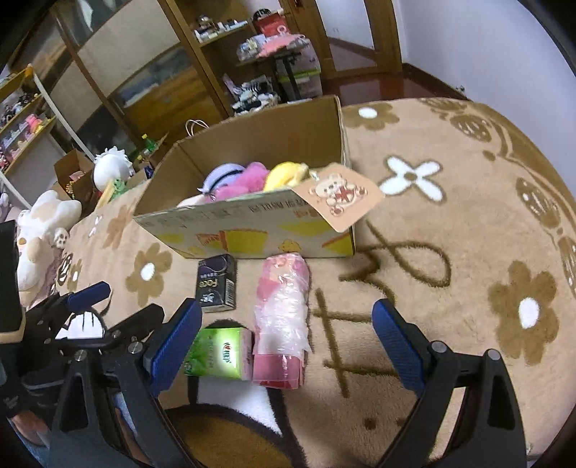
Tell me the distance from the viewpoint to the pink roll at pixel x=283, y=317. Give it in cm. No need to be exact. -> 19cm.
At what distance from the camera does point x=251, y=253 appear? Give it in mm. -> 249mm.
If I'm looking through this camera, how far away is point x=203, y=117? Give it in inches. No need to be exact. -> 49in.
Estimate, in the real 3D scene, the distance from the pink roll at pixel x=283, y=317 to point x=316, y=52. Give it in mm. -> 1924mm.
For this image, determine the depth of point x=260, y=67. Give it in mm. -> 1141mm.
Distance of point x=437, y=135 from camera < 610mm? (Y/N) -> Y.
